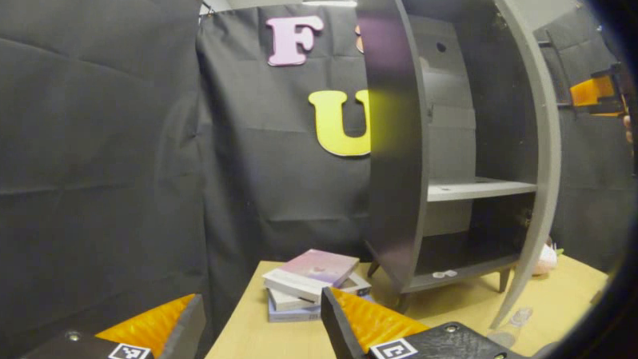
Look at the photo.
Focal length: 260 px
Operator: Where in the image do you see a dark cabinet, and how far from the camera (in millimetres)? Answer in JSON.
Robot: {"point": [396, 133], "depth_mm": 547}
